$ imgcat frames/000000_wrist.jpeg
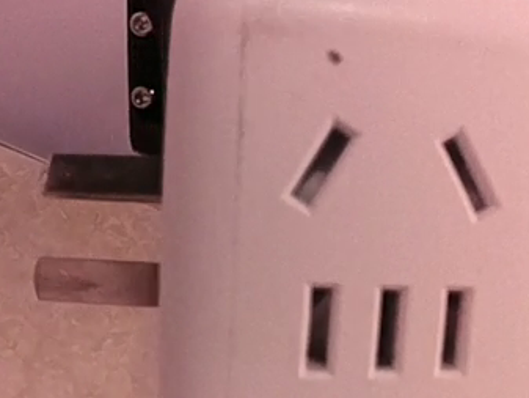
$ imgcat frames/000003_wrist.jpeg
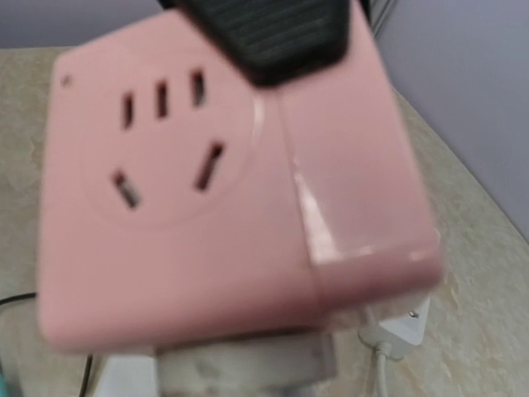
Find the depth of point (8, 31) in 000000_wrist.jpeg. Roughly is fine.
Approximately 65 cm

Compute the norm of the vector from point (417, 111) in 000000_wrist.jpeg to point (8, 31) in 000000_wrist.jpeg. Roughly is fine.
Approximately 73 cm

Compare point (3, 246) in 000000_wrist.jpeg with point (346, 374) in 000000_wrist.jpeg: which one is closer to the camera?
Point (346, 374) in 000000_wrist.jpeg

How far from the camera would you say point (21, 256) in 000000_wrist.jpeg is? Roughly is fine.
Approximately 52 cm

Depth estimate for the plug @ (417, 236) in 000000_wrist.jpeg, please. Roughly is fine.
Approximately 5 cm

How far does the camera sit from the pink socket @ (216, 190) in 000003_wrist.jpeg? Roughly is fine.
Approximately 6 cm

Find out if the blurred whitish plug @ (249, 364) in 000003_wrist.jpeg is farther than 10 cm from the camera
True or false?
False

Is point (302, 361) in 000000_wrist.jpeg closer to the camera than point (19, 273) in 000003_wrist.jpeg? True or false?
True

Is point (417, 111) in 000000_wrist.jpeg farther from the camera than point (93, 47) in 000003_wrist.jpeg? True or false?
False

